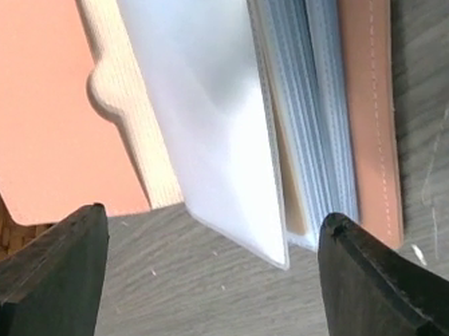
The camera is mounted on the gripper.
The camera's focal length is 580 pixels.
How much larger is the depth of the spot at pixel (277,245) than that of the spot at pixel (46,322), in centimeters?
About 7.5 centimetres.

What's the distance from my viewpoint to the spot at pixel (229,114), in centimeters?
About 15.8 centimetres.

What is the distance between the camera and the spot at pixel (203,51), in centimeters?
About 15.3 centimetres.

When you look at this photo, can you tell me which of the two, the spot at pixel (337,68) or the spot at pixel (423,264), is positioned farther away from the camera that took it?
The spot at pixel (423,264).

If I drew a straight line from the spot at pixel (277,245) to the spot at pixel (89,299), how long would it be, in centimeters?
About 6.4 centimetres.

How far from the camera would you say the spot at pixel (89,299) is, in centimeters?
About 13.0 centimetres.

